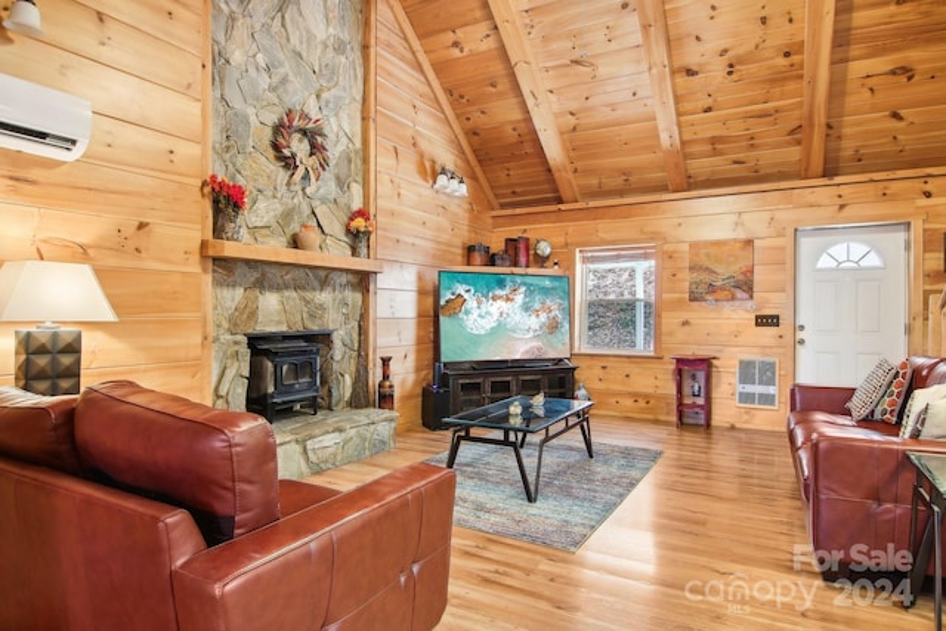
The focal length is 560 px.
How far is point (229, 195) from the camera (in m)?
3.486
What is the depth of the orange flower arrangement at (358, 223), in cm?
467.2
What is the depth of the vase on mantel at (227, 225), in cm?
351.8
